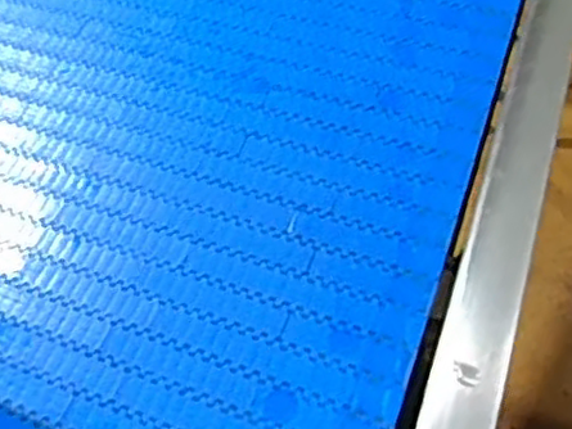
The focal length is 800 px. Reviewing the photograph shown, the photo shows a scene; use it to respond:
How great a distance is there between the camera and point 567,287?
215.9cm

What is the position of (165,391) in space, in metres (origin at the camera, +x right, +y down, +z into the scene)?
(-0.080, 0.115, 0.539)

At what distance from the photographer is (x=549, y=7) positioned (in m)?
0.627

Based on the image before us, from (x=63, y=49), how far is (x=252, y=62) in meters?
0.181

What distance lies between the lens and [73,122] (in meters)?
0.673

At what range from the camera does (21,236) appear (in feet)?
2.010

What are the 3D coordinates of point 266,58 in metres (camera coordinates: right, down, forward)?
(-0.017, -0.136, 0.693)

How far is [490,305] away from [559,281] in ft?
5.748

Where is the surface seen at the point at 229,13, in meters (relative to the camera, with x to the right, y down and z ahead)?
(-0.052, -0.185, 0.726)

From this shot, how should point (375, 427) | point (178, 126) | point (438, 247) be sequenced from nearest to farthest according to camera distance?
point (375, 427)
point (438, 247)
point (178, 126)

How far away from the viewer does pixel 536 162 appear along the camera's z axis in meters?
0.558

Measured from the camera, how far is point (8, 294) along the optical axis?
584 millimetres

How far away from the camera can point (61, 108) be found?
0.684 m

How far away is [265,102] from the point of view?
669 mm

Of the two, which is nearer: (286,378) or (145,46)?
(286,378)

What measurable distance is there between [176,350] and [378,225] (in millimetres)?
171

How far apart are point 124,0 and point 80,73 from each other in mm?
97

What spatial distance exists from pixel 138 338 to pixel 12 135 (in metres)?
0.230

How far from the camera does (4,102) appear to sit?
0.693 meters

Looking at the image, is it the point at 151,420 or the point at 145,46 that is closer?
the point at 151,420

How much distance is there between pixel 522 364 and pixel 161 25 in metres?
1.544

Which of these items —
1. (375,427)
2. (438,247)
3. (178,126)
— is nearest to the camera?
(375,427)

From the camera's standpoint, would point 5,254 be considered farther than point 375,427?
Yes
